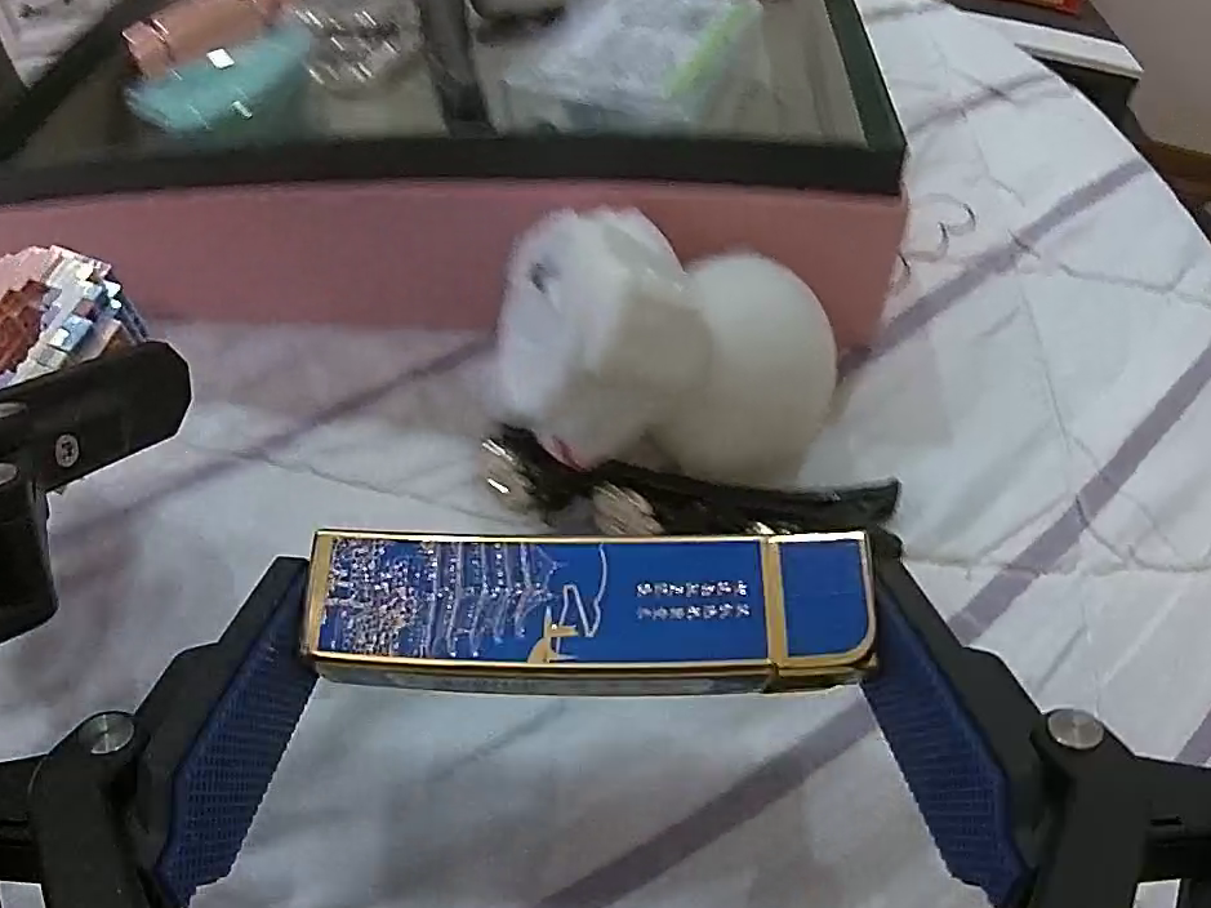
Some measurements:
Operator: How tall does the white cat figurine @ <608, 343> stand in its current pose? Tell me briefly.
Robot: The white cat figurine @ <608, 343> rises 0.052 meters from the table.
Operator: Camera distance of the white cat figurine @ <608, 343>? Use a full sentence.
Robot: The white cat figurine @ <608, 343> has a depth from the camera of 0.136 meters.
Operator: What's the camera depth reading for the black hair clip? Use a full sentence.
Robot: The photo places the black hair clip at a depth of 0.158 meters.
